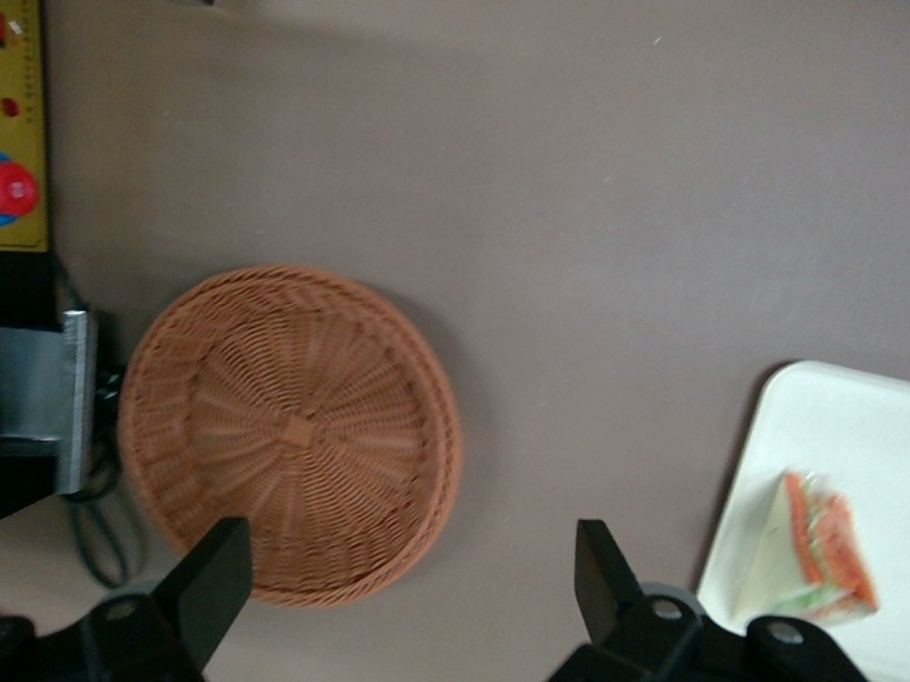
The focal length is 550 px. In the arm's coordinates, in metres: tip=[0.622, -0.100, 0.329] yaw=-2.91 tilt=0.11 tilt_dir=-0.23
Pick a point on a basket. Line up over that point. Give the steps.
Basket: at (283, 428)
Going straight down, the gripper lands at: (478, 364)
Offset right in the picture: about -0.172 m
Offset up in the picture: about -0.056 m
Picture right, in the arm's axes = (cos(yaw), sin(yaw)) = (cos(-2.91), sin(-2.91)) = (-0.973, -0.230)
Picture up, in the arm's axes = (-sin(yaw), cos(yaw)) = (0.230, -0.973)
Move = offset right * picture right + offset up * picture up = -0.172 * (-0.973, -0.230) + (-0.056) * (0.230, -0.973) = (0.154, 0.094) m
Goal = tip + move = (0.622, -0.100) + (0.154, 0.094) = (0.776, -0.006) m
Distance to move = sqrt(0.154^2 + 0.094^2) = 0.180 m
Lined up before the move (within 0.02 m)? 0.180 >= 0.02, so no
